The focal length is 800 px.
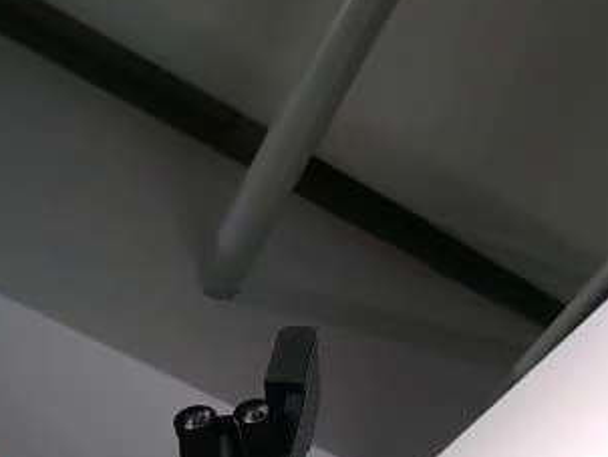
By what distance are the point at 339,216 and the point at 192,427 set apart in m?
0.945

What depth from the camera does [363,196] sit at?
1.083 metres

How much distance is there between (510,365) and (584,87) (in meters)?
0.366

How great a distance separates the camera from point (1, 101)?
0.971 meters

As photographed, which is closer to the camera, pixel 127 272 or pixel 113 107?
pixel 127 272

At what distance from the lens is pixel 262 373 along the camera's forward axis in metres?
0.820

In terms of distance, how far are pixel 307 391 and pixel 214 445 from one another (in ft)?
0.071

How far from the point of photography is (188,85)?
113.4cm

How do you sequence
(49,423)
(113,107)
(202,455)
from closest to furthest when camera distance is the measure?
1. (202,455)
2. (49,423)
3. (113,107)

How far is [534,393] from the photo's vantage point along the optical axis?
0.515 meters

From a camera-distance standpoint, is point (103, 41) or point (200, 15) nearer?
point (200, 15)

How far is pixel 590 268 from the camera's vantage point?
3.338 feet

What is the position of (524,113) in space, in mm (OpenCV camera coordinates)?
(262, -137, 921)

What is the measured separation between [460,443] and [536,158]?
1.515 feet

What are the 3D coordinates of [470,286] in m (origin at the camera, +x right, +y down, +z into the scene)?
(0.233, 0.082, 1.093)

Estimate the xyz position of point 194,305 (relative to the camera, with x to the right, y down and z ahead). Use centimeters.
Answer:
(-11.1, 8.0, 85.5)

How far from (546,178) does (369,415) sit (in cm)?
37.0

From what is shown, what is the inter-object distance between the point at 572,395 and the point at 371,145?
1.919ft

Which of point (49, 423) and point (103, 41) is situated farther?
point (103, 41)

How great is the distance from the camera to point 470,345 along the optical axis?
100.2 centimetres

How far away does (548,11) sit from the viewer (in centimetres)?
85.0

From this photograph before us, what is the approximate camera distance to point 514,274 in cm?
106.7

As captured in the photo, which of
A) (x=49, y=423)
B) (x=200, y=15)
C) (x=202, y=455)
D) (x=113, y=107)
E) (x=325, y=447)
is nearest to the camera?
(x=202, y=455)
